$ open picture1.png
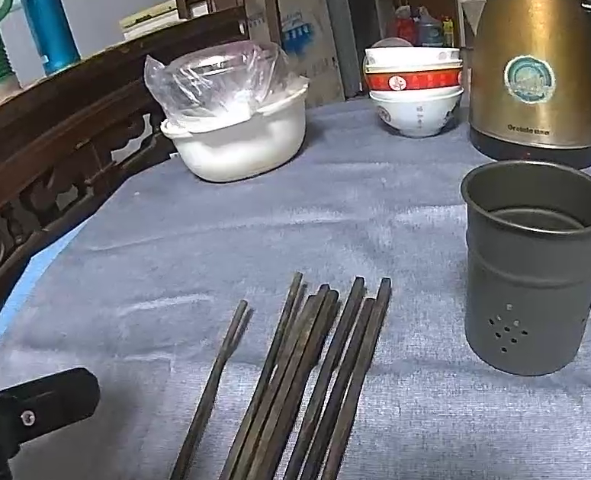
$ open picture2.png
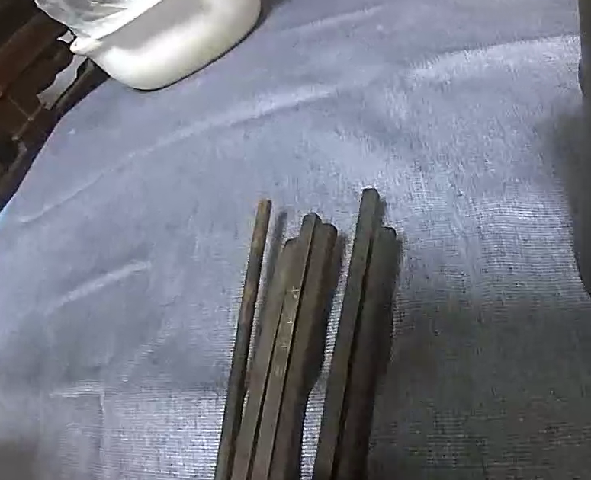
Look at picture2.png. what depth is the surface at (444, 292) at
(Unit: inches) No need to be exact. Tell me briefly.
6 inches or so.
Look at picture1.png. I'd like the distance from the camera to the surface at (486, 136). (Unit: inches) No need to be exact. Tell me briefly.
19 inches, roughly.
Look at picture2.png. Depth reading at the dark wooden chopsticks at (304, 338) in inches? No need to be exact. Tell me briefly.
About 6 inches from the camera.
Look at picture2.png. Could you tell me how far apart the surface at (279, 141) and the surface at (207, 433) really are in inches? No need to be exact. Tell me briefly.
Looks like 6 inches.
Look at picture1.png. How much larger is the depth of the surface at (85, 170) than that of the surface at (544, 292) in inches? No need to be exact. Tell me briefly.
Around 16 inches deeper.
